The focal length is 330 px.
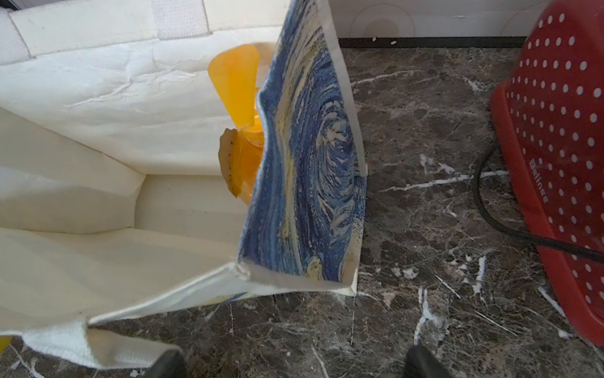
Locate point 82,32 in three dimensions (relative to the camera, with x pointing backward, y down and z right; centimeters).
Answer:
(-23.1, -10.6, -15.9)

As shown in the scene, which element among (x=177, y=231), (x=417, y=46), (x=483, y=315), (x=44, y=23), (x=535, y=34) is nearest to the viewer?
(x=44, y=23)

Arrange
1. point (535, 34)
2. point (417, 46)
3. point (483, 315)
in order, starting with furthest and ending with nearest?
point (417, 46)
point (483, 315)
point (535, 34)

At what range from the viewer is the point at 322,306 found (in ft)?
1.256

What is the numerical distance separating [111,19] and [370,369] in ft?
1.217

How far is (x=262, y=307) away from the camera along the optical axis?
1.301 feet

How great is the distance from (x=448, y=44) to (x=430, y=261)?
1.014ft

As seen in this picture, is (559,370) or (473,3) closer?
(559,370)

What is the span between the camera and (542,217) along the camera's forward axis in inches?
13.31

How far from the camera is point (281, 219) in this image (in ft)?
0.530

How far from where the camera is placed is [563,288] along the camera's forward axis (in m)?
0.316

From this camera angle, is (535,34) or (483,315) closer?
(535,34)

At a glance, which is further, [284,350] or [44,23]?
[284,350]

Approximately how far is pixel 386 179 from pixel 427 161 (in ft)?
0.182

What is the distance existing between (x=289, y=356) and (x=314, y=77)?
294 millimetres

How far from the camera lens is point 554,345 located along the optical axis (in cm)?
32.6

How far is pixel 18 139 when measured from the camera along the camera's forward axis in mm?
322

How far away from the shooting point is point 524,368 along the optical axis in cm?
32.4

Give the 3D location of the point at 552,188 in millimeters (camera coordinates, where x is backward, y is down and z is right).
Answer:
(-315, -1, 234)

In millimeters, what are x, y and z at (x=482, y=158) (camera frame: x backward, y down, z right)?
(-403, -36, 218)

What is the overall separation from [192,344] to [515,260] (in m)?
0.375

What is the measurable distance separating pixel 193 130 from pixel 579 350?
431 mm

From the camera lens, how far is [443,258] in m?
0.375
